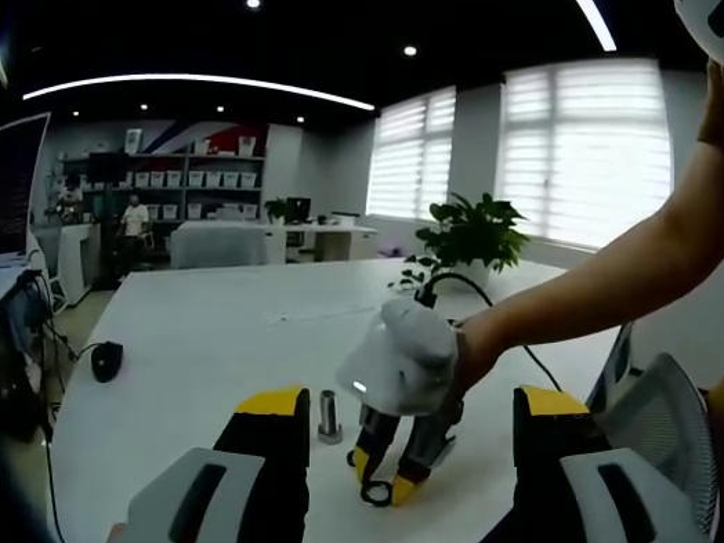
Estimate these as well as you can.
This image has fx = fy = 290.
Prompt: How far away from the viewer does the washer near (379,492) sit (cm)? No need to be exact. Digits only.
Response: 23

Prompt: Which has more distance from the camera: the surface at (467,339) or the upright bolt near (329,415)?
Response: upright bolt near (329,415)

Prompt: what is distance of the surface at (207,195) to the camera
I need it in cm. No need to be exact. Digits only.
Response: 443

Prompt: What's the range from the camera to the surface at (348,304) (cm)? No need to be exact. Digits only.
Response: 83

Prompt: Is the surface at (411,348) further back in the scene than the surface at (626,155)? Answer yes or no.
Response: No

